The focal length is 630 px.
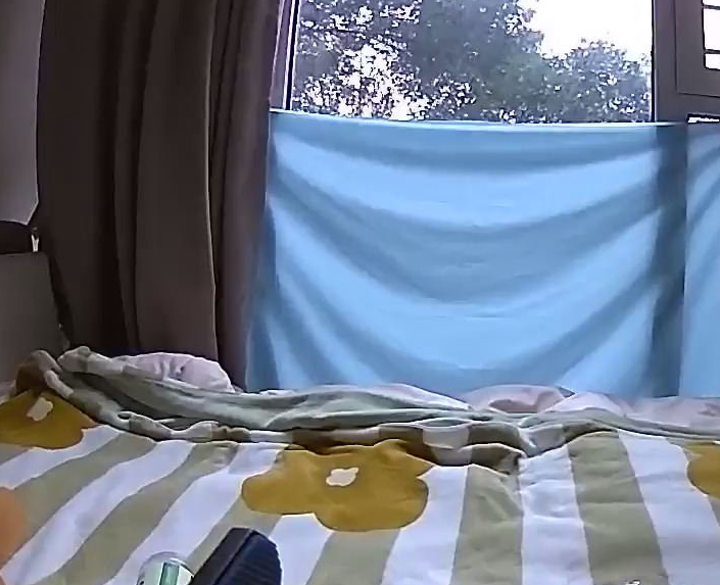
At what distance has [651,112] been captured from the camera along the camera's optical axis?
1.268 meters

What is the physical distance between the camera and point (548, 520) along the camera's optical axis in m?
0.637

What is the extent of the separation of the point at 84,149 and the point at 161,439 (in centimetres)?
77.2

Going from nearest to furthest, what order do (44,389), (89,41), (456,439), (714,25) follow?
(456,439)
(44,389)
(714,25)
(89,41)

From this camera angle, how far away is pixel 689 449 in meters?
0.711

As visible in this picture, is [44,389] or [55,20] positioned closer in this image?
[44,389]

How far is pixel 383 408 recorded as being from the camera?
946 millimetres

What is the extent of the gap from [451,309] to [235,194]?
20.85 inches

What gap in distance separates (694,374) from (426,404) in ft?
2.249

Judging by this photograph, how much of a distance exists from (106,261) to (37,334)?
0.229 meters

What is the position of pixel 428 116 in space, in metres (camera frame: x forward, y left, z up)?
(1.383, -0.140, 0.397)

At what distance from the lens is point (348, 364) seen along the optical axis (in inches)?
55.91

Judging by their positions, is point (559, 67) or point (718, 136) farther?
point (559, 67)

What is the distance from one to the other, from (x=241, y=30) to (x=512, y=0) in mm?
611

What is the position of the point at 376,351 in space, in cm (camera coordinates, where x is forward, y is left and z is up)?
(140.0, -3.6, -13.1)

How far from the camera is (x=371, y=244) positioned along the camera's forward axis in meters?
1.393

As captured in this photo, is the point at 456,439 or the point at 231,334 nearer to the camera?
the point at 456,439

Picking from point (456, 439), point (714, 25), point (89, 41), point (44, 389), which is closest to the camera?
point (456, 439)

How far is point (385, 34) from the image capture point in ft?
4.569

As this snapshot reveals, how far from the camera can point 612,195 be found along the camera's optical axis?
1264 millimetres

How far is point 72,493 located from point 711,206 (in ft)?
4.275

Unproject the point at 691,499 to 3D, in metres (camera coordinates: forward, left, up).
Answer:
(0.595, -0.359, -0.229)

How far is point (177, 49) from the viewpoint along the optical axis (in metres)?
1.236
